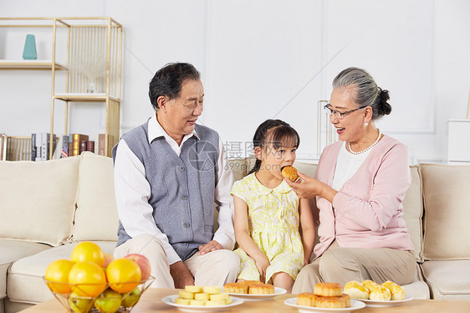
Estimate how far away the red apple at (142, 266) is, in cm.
110.8
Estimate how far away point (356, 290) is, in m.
1.307
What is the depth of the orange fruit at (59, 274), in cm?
103.9
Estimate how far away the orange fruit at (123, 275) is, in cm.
103.4
